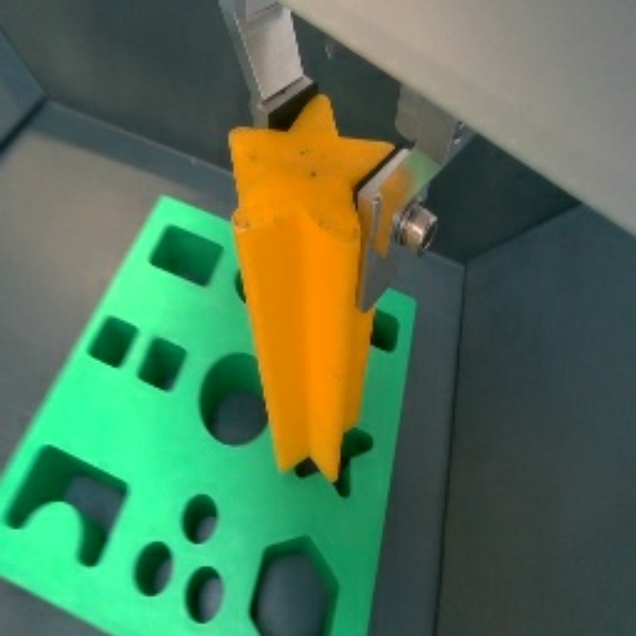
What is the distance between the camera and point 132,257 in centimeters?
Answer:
30.9 cm
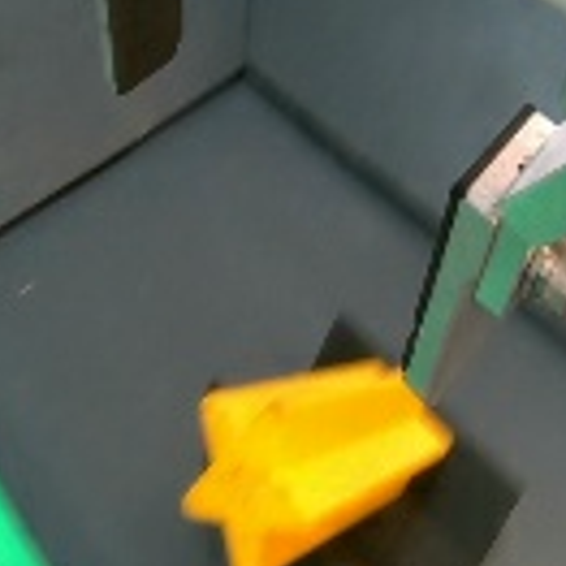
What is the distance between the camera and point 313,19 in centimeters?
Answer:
54.4 cm
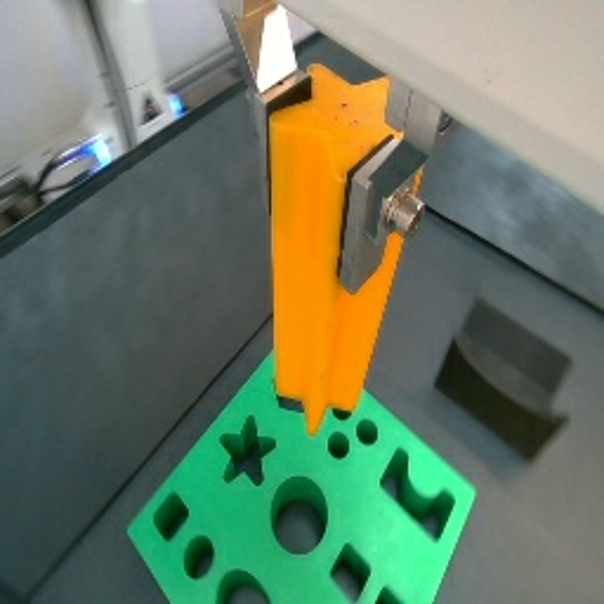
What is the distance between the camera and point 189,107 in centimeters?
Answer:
85.5 cm
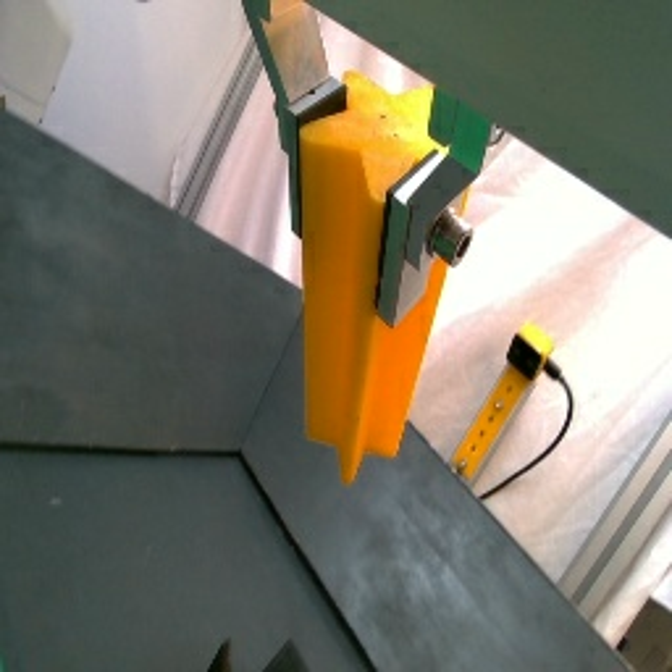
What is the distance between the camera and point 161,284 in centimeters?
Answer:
45.1 cm
